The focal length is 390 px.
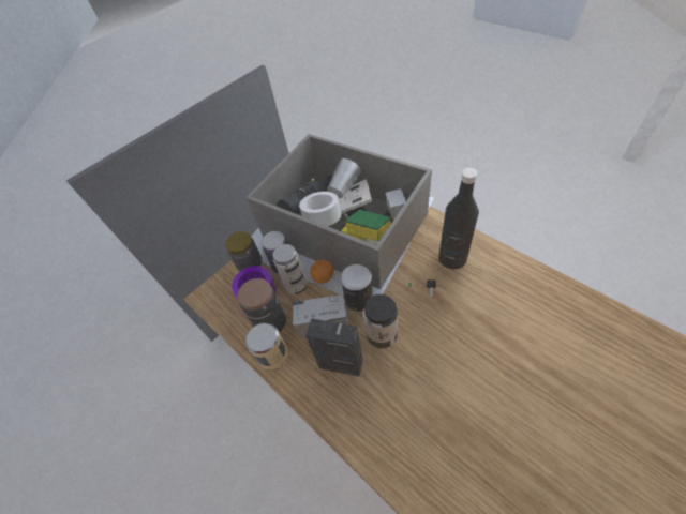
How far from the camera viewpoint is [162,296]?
2.031m

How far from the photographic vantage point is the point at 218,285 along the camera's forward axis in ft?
3.537

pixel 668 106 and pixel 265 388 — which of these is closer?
pixel 265 388

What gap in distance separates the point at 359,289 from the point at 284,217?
280 millimetres

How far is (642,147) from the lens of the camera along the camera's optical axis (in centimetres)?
214.9

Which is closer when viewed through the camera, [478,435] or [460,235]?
[478,435]

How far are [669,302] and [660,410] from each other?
1.241 m

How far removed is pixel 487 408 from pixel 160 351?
1.565 m

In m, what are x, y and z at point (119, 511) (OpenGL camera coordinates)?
(-0.842, -0.960, -1.452)

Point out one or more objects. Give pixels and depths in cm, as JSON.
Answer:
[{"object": "sponge", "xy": [368, 225], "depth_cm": 95.8}, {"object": "box", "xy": [318, 311], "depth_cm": 91.3}, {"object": "can", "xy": [267, 346], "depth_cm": 82.9}, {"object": "jar", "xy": [381, 320], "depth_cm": 80.9}]

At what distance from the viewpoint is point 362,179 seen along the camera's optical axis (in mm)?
1175

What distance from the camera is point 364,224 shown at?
965 millimetres

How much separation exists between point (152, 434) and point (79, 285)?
40.58 inches

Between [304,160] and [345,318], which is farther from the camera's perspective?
[304,160]

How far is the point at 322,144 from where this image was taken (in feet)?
3.790

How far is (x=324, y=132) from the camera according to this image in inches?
107.85

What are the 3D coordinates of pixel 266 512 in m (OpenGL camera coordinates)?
(-0.278, -0.928, -1.398)

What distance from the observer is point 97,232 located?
2.374 meters
